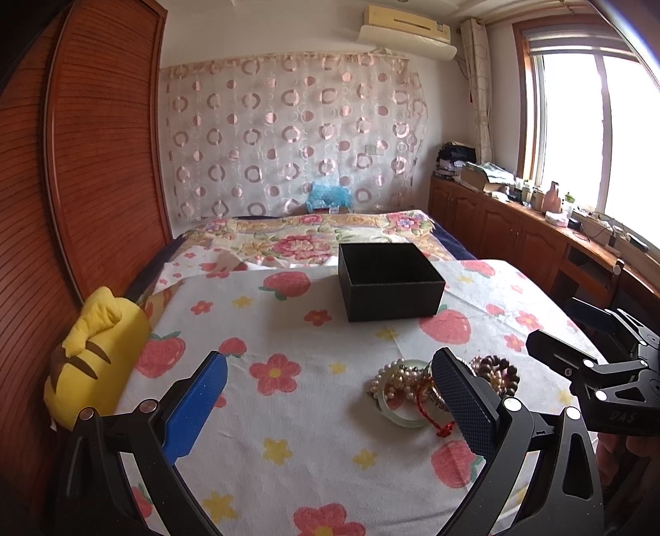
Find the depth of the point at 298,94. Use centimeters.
164.9 cm
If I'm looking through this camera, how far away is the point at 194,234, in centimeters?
121.1 cm
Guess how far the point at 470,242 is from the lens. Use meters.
1.755 m
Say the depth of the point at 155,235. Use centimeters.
103.3 cm
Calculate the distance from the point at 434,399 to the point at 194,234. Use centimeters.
134.7 cm
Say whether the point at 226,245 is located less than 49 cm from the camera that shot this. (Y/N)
N
